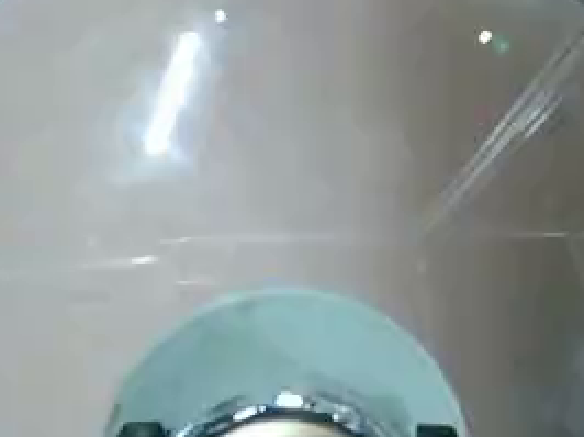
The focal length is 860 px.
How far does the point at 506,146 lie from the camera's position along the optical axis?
0.368 metres

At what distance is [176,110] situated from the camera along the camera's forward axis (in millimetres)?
272

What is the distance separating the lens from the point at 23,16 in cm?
21.3

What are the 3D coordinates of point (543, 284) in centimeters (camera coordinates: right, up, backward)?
(11.6, -3.0, -38.9)

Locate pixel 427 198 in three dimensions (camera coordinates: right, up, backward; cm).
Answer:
(6.2, 0.9, -38.8)

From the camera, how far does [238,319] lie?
0.519ft

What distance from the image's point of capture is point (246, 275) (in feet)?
1.168

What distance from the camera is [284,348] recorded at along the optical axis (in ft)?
0.500

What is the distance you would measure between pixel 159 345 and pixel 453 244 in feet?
0.855

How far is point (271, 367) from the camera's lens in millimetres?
148

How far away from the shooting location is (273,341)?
0.153m

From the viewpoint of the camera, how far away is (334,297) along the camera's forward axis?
0.166 m

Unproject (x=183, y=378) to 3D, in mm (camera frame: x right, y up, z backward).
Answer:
(-19, -28, -152)
